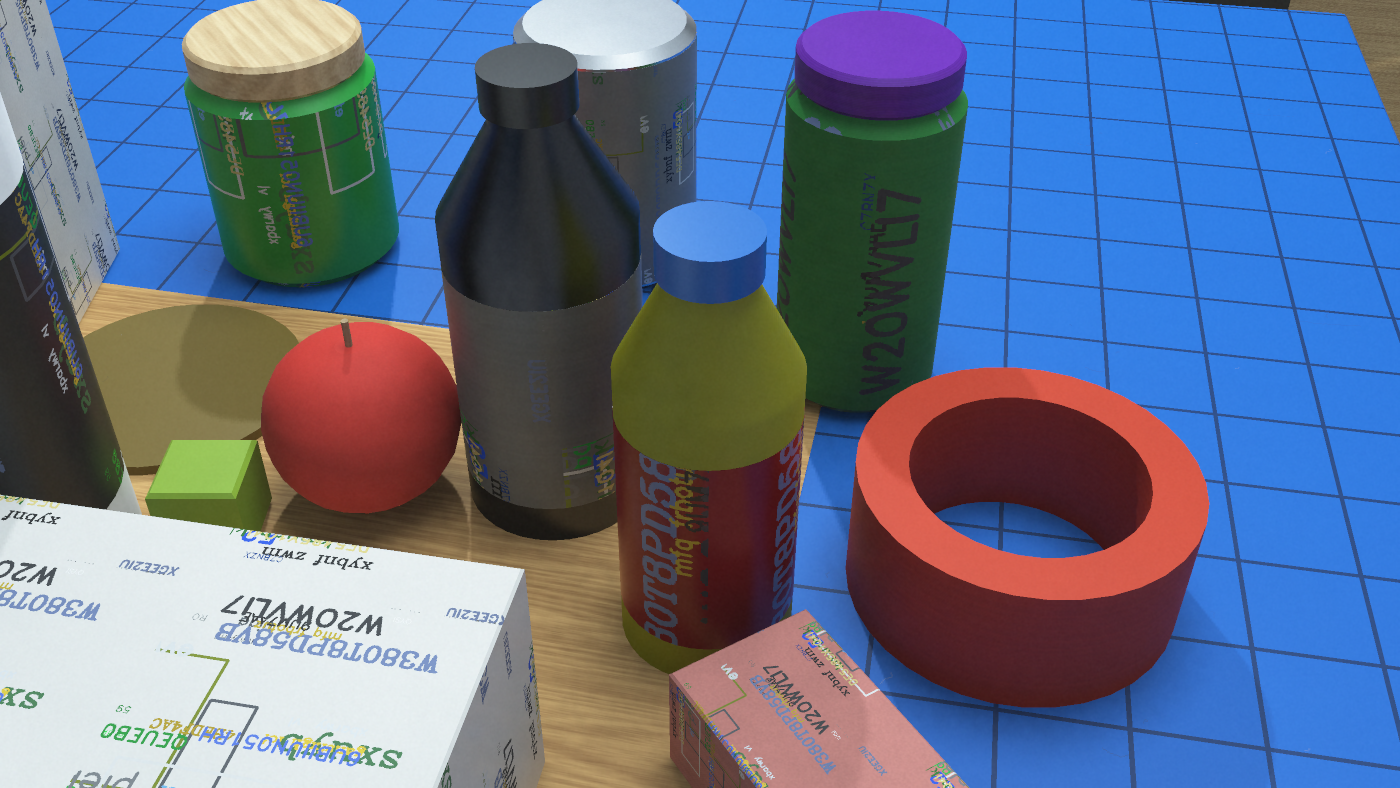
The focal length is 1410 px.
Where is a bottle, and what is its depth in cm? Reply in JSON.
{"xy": [538, 298], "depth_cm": 42.5}
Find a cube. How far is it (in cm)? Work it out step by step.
Pixel: (212, 484)
Edges: (157, 471), (269, 487)
Apparent size = sqrt((269 - 157)^2 + (487 - 471)^2) = 113 px
Physical size ≈ 3.7 cm
Depth = focal length * physical size / apparent size = 1410 * 3.7 / 113 = 46.2 cm
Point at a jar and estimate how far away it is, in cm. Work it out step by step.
Pixel: (869, 201)
Edges: (781, 206), (952, 216)
Apparent size = sqrt((952 - 781)^2 + (216 - 206)^2) = 171 px
Physical size ≈ 6.0 cm
Depth = focal length * physical size / apparent size = 1410 * 6.0 / 171 = 49.5 cm
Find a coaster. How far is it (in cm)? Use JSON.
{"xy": [185, 376], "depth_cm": 55.4}
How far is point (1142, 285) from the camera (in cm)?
61.3
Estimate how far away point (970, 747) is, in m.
0.42
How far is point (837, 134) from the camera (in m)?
0.47
